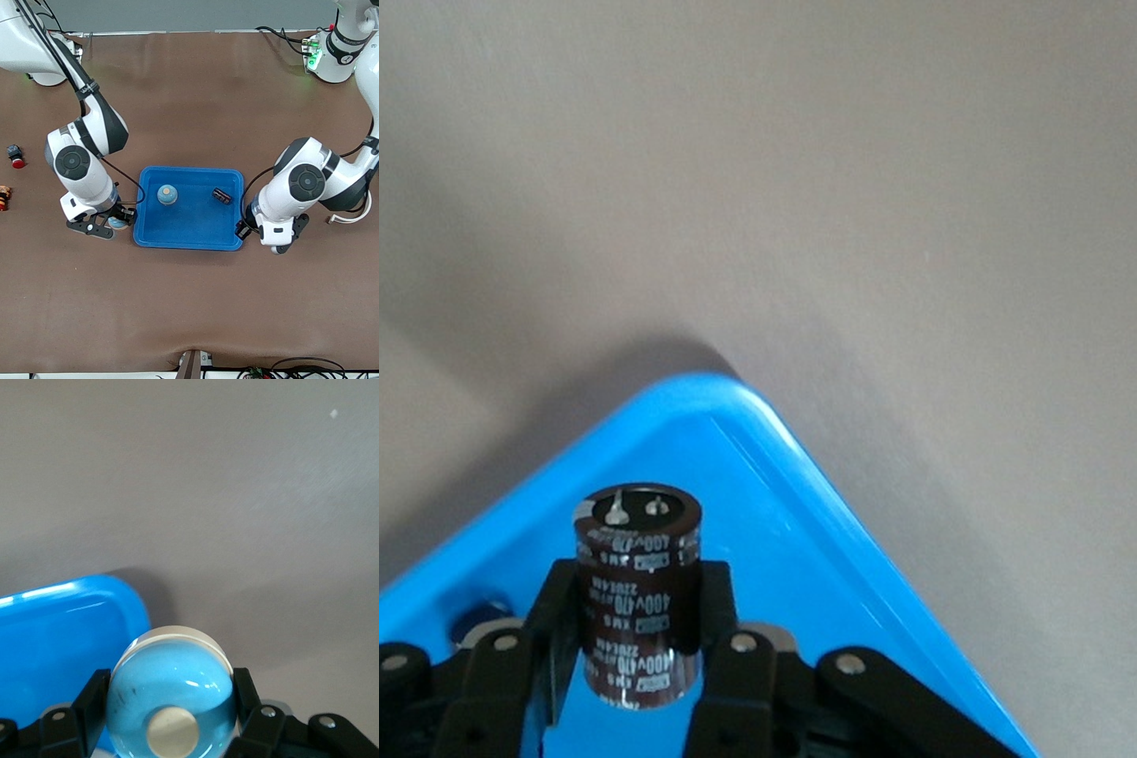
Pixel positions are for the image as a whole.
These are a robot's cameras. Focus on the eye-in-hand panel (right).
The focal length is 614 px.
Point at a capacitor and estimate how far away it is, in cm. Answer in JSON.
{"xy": [637, 591], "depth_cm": 13.6}
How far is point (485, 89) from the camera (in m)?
0.219
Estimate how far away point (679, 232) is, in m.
0.242
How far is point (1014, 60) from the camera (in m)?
0.235
